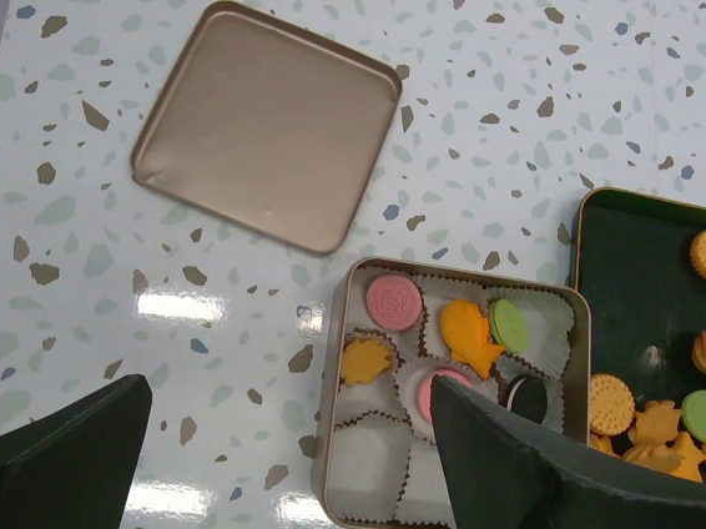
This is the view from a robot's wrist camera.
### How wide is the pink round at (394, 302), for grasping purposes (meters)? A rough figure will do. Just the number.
0.04

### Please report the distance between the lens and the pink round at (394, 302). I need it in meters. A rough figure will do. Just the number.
0.37

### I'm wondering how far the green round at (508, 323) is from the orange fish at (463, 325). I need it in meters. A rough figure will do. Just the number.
0.04

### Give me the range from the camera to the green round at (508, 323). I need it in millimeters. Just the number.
375

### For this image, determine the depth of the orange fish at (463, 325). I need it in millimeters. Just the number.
374

